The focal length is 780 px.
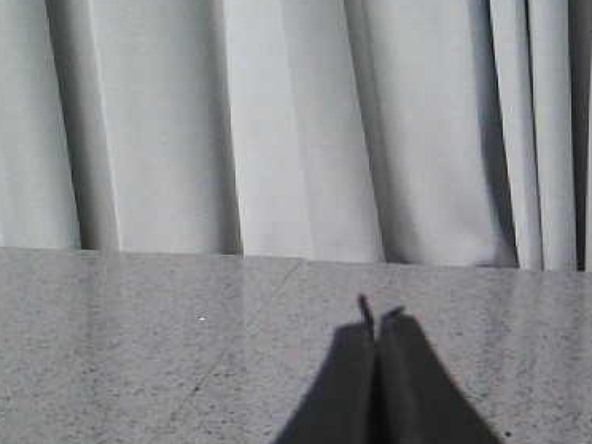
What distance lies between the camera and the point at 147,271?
674 mm

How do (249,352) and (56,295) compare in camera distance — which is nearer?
(249,352)

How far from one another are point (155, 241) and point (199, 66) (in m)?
0.163

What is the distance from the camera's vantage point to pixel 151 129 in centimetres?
69.8

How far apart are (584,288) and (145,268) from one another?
0.361 metres

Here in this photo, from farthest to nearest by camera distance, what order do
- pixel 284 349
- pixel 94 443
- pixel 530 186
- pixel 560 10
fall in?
1. pixel 530 186
2. pixel 560 10
3. pixel 284 349
4. pixel 94 443

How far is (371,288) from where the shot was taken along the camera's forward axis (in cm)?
60.3

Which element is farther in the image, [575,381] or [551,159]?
[551,159]

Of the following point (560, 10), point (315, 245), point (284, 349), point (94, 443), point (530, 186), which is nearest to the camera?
point (94, 443)

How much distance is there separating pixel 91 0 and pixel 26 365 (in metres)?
0.311

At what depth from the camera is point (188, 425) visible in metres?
0.435

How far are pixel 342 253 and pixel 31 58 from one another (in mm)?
323

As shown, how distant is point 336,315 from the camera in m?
0.561

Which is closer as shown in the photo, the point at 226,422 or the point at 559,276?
the point at 226,422

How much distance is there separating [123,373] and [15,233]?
313 mm

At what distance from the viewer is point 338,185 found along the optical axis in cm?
65.6

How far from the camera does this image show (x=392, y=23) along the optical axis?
64.5cm

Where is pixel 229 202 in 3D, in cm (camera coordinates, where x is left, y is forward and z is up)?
(6.0, 72.1, 1.8)

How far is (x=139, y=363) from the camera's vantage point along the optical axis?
51.1 centimetres

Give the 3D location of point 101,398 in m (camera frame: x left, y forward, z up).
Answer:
(0.110, 0.471, -0.100)

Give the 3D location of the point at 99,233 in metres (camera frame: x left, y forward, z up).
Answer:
(0.183, 0.761, -0.009)

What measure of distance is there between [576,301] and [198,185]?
341 mm

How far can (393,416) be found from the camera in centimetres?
8.8
